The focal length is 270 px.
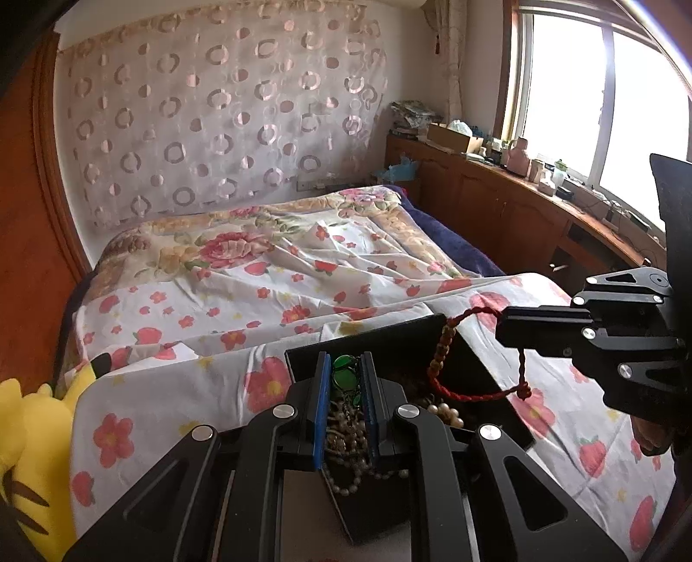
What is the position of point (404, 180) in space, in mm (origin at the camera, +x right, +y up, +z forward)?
(405, 780, 1679)

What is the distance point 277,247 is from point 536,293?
2.444 feet

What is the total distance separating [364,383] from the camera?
98 mm

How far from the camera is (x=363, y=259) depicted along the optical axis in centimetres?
85.3

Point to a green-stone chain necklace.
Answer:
(344, 378)

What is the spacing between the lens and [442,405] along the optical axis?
0.157 meters

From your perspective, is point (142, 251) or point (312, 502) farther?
point (142, 251)

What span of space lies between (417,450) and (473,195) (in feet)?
5.417

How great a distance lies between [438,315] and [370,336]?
5.8 cm

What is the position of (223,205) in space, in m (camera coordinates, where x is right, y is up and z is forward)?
(-0.871, 0.633, 1.686)

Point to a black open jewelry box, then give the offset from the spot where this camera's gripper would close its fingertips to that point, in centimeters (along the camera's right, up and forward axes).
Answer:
(489,381), offset (10.1, -2.6, 3.0)

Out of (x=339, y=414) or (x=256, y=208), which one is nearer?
(x=339, y=414)

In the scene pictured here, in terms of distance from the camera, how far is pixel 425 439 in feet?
0.213

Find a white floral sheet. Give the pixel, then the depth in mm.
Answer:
(303,277), 750 mm

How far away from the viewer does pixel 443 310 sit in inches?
11.48

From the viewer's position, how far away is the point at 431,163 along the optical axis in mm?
1603

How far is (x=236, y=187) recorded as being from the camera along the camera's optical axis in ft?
5.433

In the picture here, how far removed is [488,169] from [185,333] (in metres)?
1.596

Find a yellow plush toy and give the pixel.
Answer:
(30, 450)

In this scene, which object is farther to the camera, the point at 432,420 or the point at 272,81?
the point at 272,81

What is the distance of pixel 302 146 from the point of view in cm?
168.1
